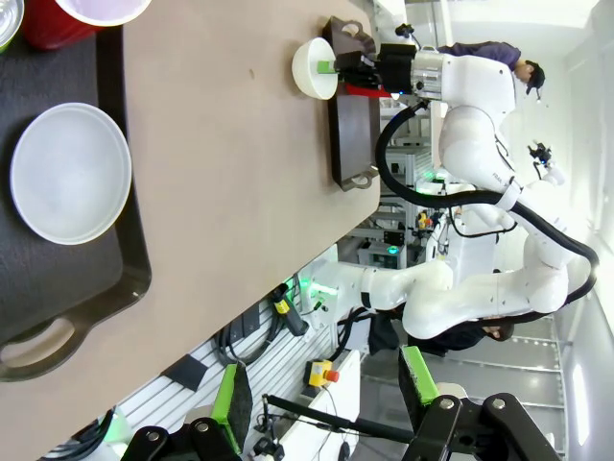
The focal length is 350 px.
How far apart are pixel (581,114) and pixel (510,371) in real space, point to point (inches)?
about 125.6 in

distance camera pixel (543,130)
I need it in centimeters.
about 343.1 cm

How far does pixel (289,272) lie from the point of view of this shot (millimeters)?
about 639 mm

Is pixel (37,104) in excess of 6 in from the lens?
yes

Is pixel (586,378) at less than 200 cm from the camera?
no

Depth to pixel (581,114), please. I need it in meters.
about 3.032 m

